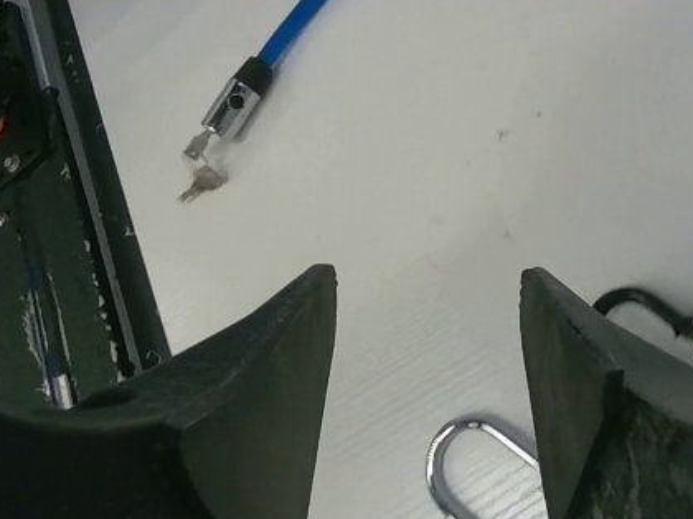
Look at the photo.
the small silver key sideways distance from gripper ... 162 millimetres left
the small silver key ahead of fingertips along the tool axis ... 230 millimetres
